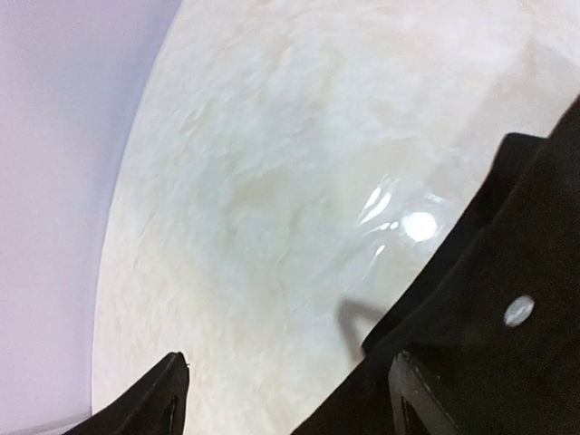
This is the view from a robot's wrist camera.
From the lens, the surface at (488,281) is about 9.3cm away.
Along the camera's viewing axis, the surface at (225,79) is 24.5cm out.
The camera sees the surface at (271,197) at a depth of 21.4cm.
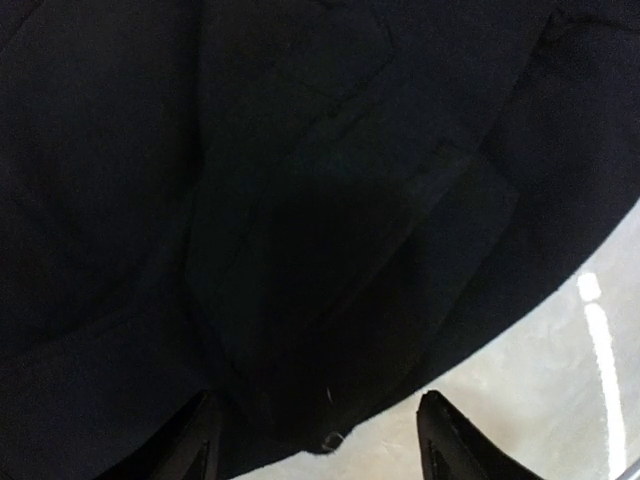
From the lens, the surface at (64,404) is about 11.3cm away.
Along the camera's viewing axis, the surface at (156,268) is 11.3cm out.
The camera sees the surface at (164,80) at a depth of 10.6cm.
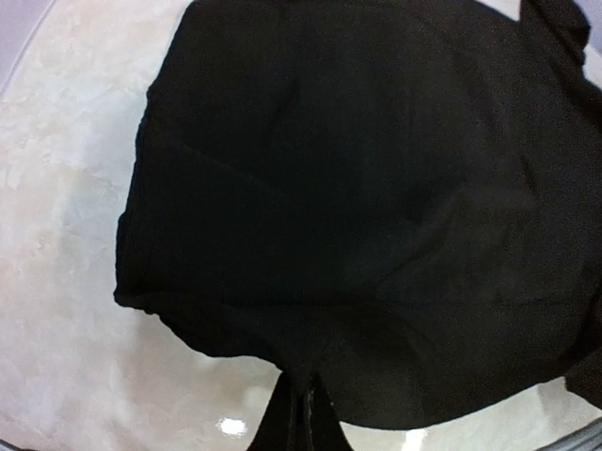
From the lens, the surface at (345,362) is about 19.0cm away.
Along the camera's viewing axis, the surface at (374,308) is 21.0cm out.
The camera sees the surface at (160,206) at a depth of 18.6cm.
